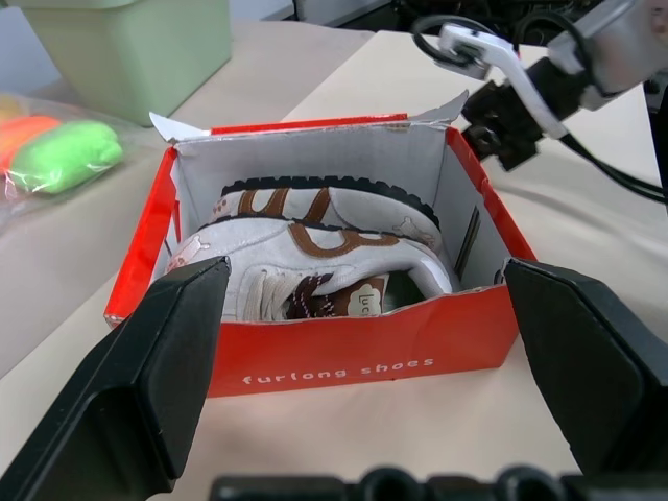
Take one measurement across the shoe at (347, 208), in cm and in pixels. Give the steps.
Real size ≈ 14.0 cm
Endpoints: (222, 190), (437, 222)
Size in the image = sqrt((437 - 222)^2 + (222 - 190)^2) = 217 px
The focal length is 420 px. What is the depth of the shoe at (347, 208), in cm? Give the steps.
Depth = focal length * real size / size in the image = 420 * 14.0 / 217 = 27.1 cm
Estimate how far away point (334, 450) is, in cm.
20.2
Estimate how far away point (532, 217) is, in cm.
31.9
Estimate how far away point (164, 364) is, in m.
0.064
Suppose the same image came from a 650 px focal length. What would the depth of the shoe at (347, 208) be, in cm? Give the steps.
Depth = focal length * real size / size in the image = 650 * 14.0 / 217 = 41.9 cm
